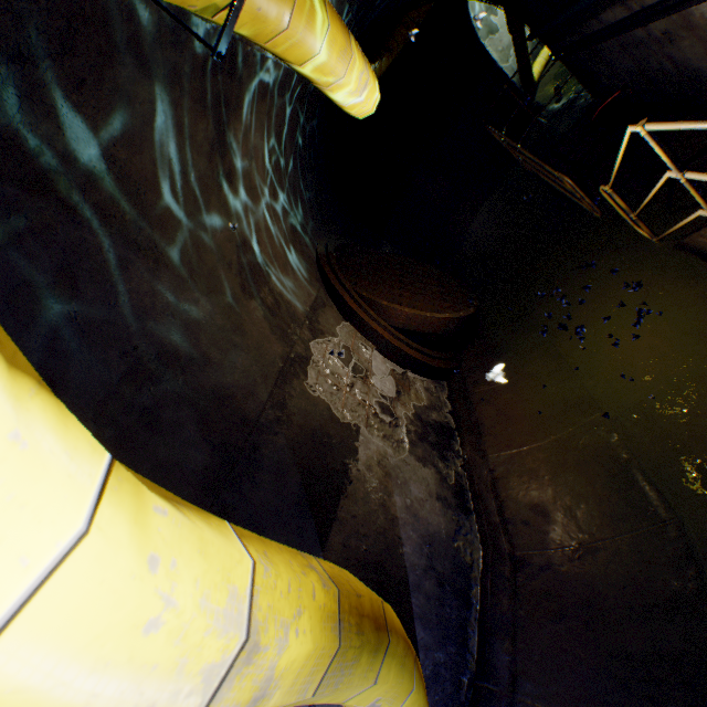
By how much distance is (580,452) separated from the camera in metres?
3.76

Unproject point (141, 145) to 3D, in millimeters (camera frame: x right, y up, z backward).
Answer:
(-1139, 1121, -1903)

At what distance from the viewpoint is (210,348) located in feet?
8.11

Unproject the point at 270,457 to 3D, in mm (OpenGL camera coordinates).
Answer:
(-617, -773, -2617)

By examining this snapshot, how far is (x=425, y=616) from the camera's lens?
2.81 meters

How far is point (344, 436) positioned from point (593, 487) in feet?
8.16

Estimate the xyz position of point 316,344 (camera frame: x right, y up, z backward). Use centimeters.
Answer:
(-41, 10, -389)

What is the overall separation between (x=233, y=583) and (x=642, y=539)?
353 centimetres

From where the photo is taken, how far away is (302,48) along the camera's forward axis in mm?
2066

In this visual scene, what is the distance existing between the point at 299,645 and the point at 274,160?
14.7ft

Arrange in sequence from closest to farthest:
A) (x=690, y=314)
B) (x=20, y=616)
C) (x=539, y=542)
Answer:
(x=20, y=616), (x=539, y=542), (x=690, y=314)

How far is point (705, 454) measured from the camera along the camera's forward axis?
2.99 meters

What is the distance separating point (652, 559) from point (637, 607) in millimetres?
372

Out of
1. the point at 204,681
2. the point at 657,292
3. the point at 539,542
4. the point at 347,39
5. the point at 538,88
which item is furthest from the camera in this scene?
the point at 538,88

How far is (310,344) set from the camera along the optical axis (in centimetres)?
381

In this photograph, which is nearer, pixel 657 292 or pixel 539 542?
pixel 539 542

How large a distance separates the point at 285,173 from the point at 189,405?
3544mm

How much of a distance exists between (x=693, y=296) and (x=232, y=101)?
16.4ft

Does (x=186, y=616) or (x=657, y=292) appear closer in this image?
(x=186, y=616)

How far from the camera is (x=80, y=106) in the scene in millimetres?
1509

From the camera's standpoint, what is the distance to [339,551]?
265 centimetres

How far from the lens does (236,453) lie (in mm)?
2457

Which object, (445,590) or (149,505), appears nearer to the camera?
(149,505)
